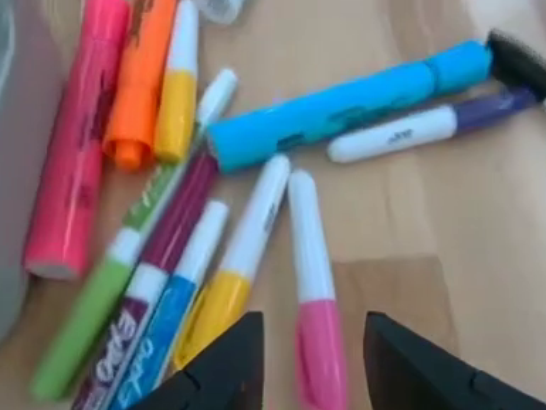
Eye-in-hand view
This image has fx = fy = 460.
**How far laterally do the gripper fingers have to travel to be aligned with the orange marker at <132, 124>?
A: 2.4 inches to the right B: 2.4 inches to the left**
B

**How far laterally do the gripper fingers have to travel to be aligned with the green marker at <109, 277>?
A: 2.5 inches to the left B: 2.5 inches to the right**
A

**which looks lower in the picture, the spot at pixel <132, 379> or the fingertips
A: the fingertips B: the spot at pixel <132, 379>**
B

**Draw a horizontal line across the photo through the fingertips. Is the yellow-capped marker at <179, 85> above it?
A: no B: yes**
B

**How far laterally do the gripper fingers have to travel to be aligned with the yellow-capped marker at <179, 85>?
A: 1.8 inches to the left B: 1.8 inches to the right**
A

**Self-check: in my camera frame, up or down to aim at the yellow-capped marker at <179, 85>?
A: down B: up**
B

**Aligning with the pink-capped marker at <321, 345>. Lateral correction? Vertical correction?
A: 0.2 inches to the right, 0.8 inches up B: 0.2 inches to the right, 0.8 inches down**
B

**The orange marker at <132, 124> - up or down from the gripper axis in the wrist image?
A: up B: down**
A

